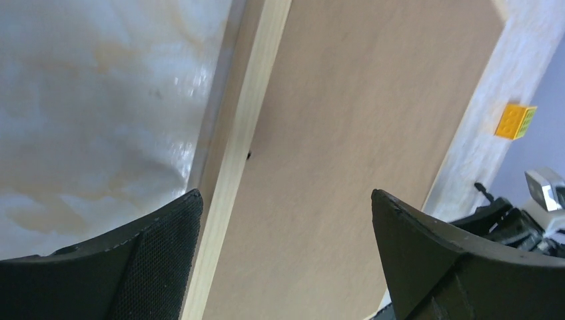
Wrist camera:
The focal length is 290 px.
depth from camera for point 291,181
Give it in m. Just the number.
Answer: 0.204
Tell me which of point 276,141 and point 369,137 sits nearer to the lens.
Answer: point 276,141
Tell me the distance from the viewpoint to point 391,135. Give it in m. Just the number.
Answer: 0.277
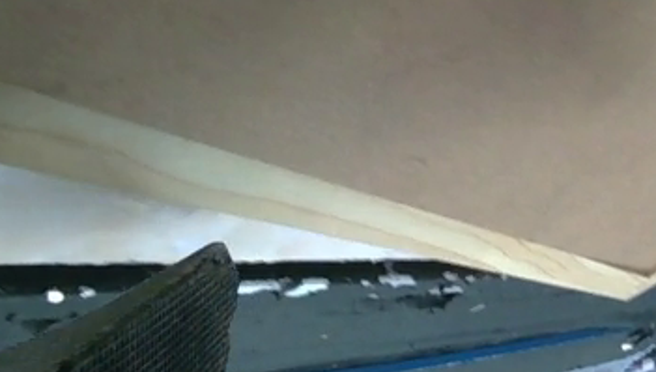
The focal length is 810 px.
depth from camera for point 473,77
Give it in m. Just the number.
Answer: 0.146
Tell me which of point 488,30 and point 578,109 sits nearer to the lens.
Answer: point 488,30
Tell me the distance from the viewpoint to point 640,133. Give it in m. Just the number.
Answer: 0.194
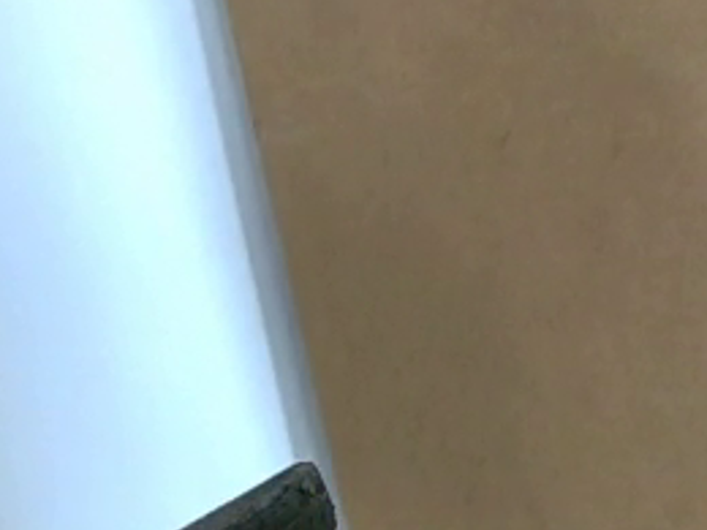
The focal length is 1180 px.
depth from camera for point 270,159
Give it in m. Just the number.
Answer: 0.305
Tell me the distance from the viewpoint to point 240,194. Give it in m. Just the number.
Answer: 0.309
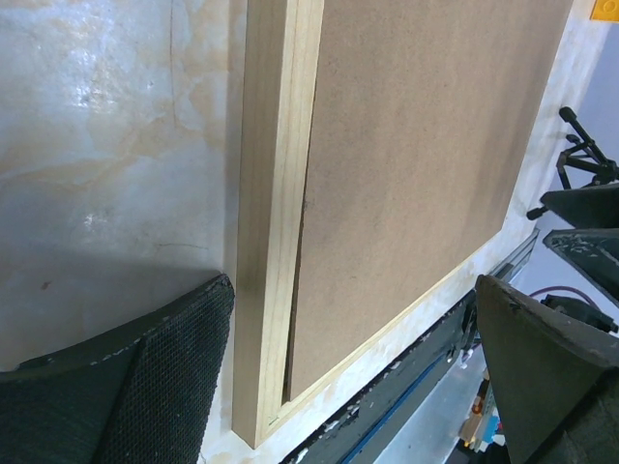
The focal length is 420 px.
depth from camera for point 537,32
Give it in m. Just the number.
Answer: 0.296
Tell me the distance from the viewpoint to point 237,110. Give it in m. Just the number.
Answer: 0.129
